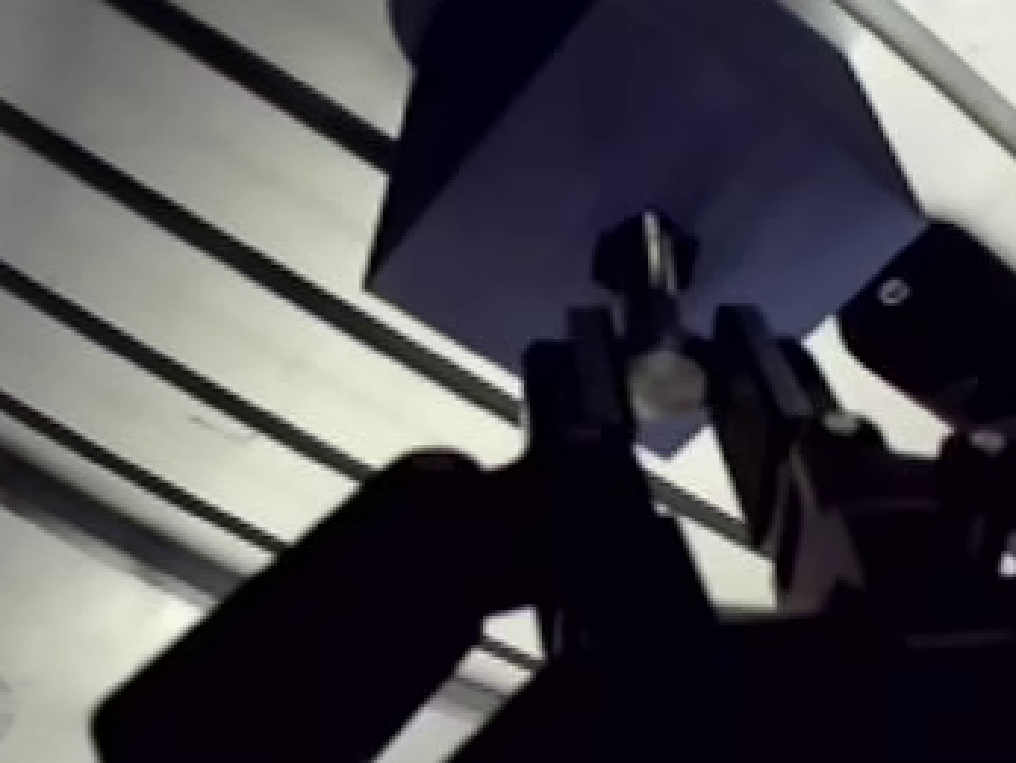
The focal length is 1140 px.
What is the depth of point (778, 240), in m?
0.196
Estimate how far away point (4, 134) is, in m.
0.278
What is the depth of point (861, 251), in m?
0.197
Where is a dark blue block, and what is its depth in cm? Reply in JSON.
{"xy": [625, 92], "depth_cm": 18.2}
